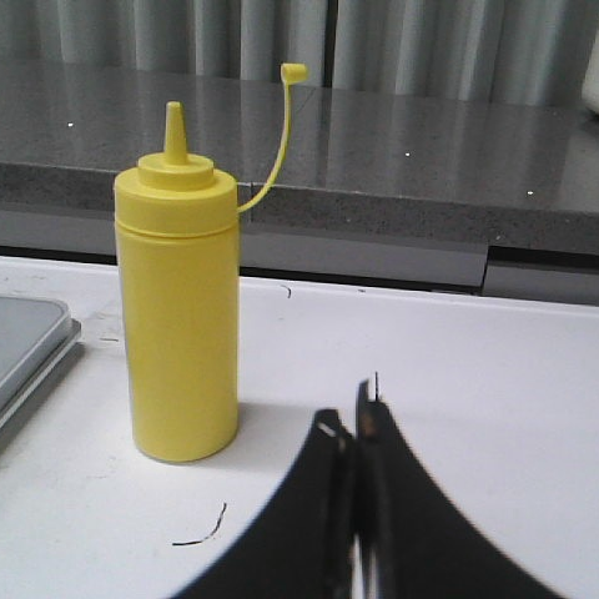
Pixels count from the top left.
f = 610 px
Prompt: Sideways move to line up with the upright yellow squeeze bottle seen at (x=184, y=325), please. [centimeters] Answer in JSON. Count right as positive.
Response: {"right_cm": -8.7}

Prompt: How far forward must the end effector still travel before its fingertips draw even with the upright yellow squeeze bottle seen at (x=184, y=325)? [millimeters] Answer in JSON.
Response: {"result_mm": 197}

